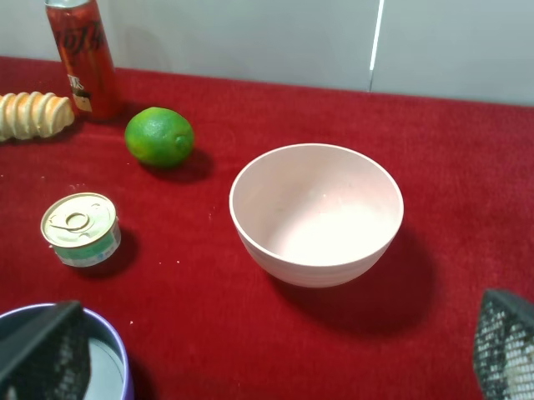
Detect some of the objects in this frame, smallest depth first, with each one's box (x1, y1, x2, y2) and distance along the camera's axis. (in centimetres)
purple bowl: [0, 303, 134, 400]; 39.1 cm
small tin can: [41, 192, 121, 268]; 46.1 cm
light pink bowl: [229, 143, 404, 288]; 50.3 cm
green lime: [125, 108, 194, 168]; 52.7 cm
red soda can: [45, 0, 123, 121]; 54.7 cm
spiral bread roll: [0, 92, 74, 142]; 58.9 cm

